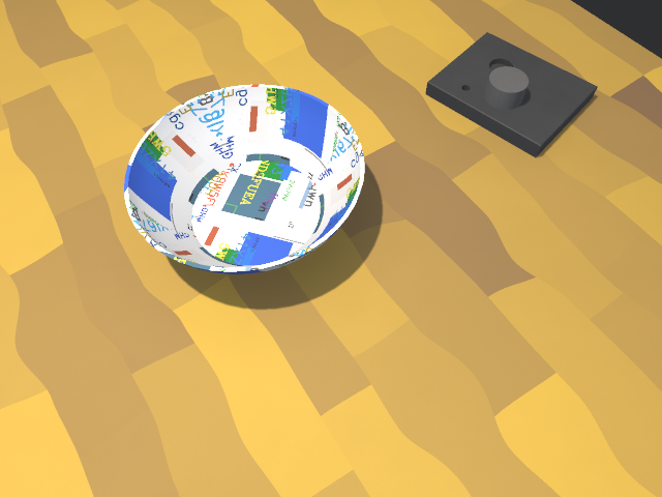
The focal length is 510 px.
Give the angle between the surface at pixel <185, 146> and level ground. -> About 59 deg
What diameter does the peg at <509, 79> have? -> About 21 mm
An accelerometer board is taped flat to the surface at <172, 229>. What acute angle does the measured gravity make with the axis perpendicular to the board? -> About 56 deg
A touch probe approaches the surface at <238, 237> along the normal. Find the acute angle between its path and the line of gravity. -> About 0 deg
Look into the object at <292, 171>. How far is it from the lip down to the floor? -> About 33 mm
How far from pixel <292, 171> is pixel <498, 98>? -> About 119 mm
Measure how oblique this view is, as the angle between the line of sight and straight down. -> About 31 deg
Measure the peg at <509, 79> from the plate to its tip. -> About 12 mm
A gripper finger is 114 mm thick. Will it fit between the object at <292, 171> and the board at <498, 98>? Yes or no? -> No
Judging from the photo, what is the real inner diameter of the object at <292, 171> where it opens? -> About 105 mm
